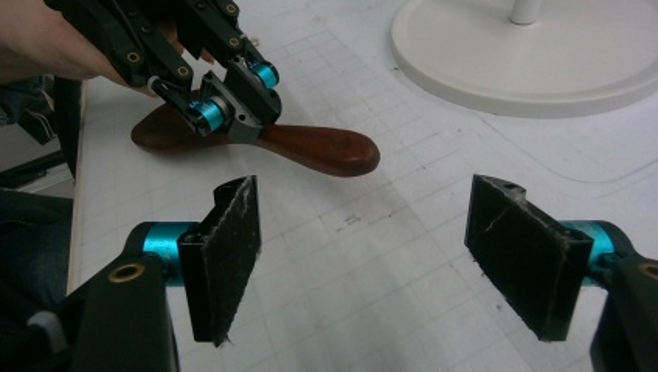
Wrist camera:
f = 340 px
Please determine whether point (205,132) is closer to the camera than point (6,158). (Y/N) Y
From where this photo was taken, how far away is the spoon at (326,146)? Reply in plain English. That's 16.1 cm.
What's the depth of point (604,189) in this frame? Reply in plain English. The camera is 17.9 cm from point (604,189).
